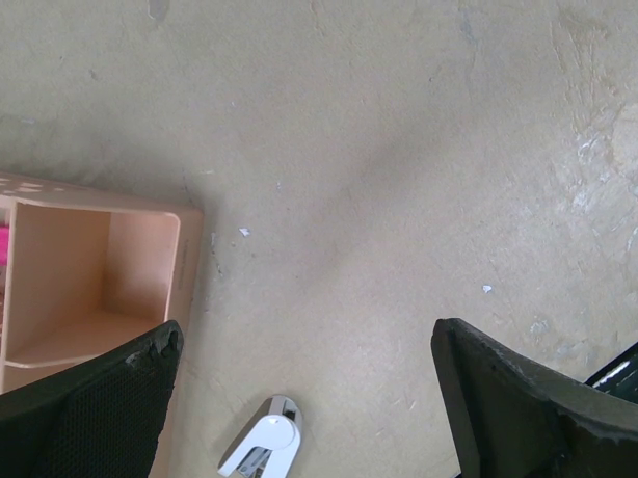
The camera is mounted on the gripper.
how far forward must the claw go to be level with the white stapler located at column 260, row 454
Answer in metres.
roughly 0.020 metres
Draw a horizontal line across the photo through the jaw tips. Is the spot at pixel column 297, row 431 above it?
no
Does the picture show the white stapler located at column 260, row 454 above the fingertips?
no
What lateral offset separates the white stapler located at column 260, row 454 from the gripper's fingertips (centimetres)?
left: 4.5 centimetres
